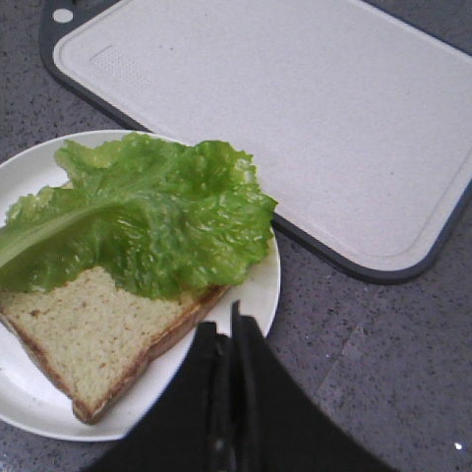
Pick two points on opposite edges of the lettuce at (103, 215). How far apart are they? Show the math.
Actual span ≈ 13.9 cm
Edges: (6, 217), (273, 213)
Span in the image = √((273 − 6)² + (217 − 213)²) = 267 px
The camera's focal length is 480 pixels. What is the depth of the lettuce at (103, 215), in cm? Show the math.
Distance = focal length × actual span ÷ span in the image = 480 × 13.9 ÷ 267 = 25.0 cm
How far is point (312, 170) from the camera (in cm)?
32.8
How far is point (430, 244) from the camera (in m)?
0.304
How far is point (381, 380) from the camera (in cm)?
26.3
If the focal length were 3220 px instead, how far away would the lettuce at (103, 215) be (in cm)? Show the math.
Distance = focal length × actual span ÷ span in the image = 3220 × 13.9 ÷ 267 = 167.6 cm
